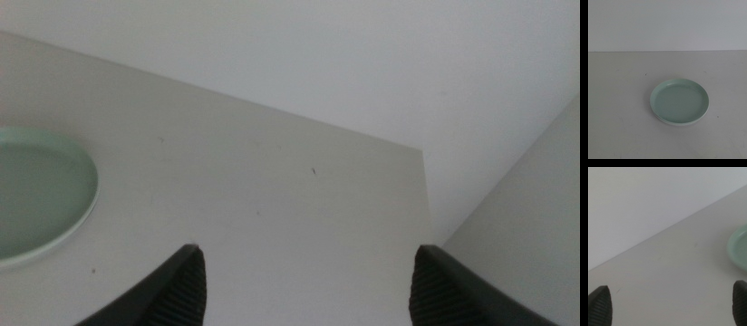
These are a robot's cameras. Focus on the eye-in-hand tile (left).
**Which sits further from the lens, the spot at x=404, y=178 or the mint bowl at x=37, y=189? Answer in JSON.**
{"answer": "spot at x=404, y=178"}

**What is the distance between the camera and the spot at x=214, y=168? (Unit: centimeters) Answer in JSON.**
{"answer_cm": 53.9}

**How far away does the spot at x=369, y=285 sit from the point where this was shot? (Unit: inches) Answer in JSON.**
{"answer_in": 18.3}

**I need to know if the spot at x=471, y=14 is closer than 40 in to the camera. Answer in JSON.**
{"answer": true}

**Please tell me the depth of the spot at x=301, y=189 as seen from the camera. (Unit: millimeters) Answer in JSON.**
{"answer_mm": 548}

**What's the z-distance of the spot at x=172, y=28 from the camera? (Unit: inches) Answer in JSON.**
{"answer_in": 23.3}

